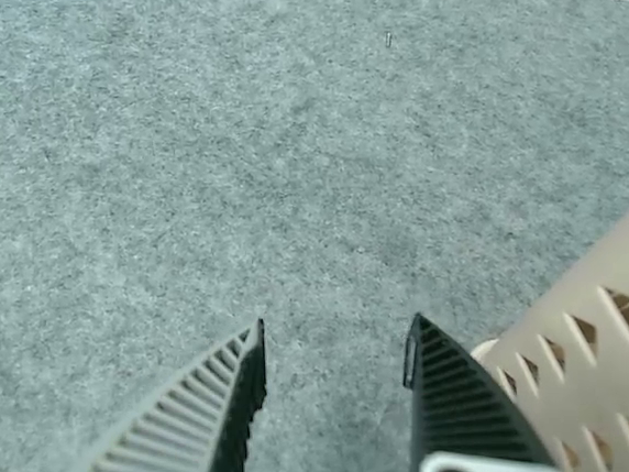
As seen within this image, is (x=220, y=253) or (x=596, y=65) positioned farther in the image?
(x=596, y=65)

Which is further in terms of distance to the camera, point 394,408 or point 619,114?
point 619,114

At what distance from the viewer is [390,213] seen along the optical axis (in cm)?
20.1

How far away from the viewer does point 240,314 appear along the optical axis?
0.573ft

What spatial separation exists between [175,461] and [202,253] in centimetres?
10.5

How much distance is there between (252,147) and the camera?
20.6 centimetres

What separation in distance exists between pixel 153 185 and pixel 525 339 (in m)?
0.14

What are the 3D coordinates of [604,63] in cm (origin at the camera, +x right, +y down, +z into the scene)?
(14.9, -8.9, 26.2)

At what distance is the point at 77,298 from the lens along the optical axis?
0.17m

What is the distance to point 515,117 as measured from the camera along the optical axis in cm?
23.4

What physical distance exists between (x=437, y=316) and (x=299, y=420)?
6.2 centimetres

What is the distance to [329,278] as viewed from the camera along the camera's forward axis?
0.18m

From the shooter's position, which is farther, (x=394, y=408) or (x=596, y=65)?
(x=596, y=65)

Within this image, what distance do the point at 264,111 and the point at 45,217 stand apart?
9.6cm

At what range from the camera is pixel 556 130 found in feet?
0.77

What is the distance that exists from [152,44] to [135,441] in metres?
0.19

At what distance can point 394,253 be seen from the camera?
19.3 centimetres

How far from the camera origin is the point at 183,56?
0.730 ft

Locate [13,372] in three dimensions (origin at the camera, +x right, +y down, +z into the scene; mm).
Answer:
(-94, 42, 154)

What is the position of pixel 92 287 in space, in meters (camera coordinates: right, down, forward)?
(-0.076, 0.018, 0.170)

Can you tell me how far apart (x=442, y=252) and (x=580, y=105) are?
0.375 feet
